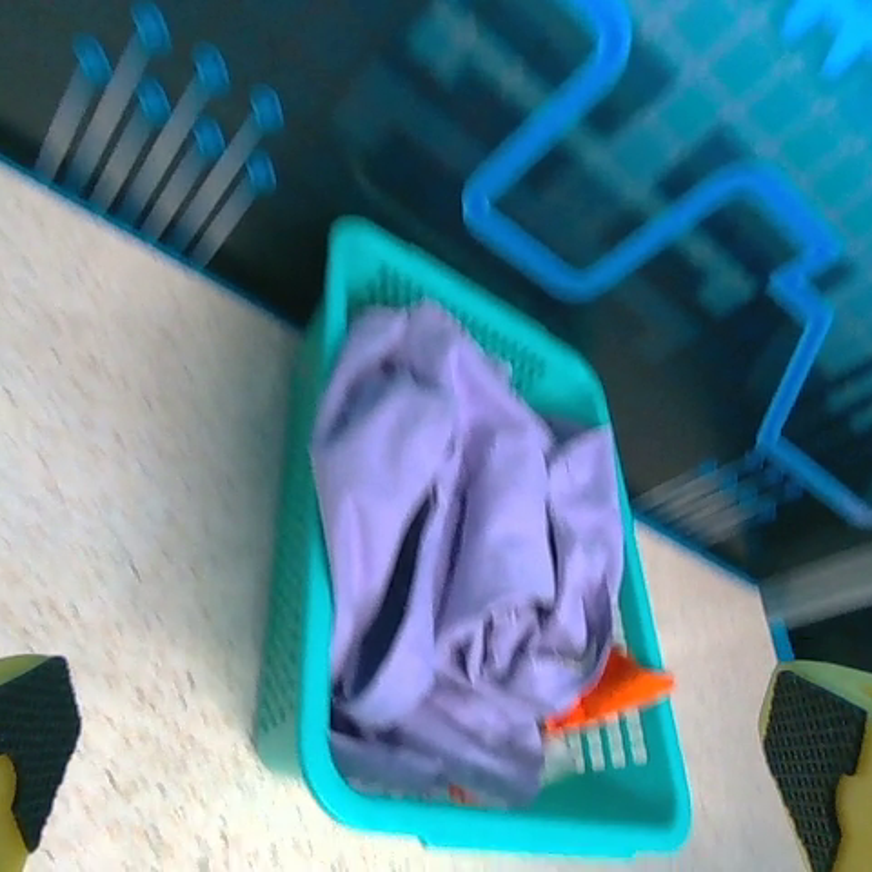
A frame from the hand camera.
Input: The purple fabric at pixel (473, 518), relative to the gripper: left side or right side?
Output: right
Input: how much further forward from the jaw tips to the purple fabric at pixel (473, 518)
Output: 0.241 m
